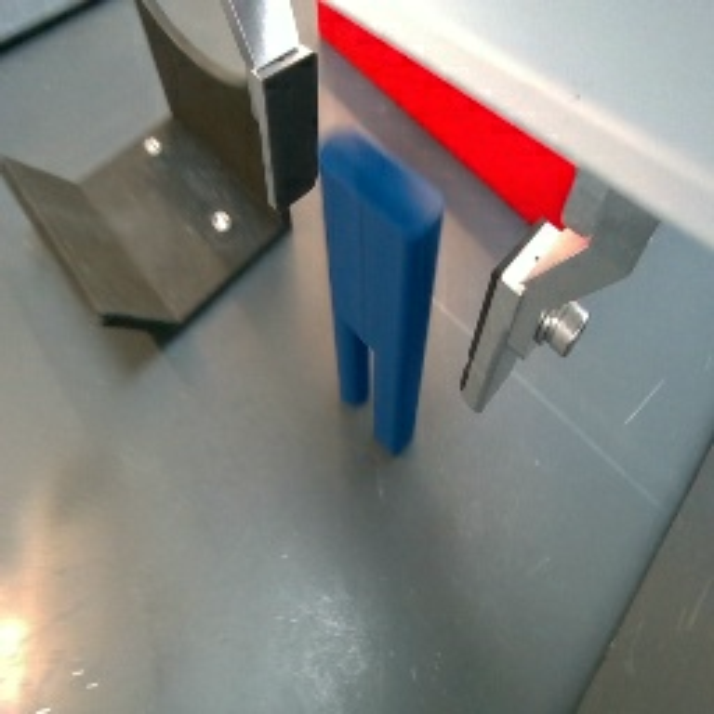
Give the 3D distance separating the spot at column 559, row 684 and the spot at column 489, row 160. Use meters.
approx 0.198 meters
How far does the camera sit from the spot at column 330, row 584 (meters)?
About 0.171 meters.
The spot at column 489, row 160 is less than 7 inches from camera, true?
No
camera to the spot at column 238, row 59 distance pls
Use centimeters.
The depth is 33.2 centimeters.
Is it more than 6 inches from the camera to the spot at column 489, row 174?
Yes
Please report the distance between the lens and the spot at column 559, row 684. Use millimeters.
Around 153 millimeters.
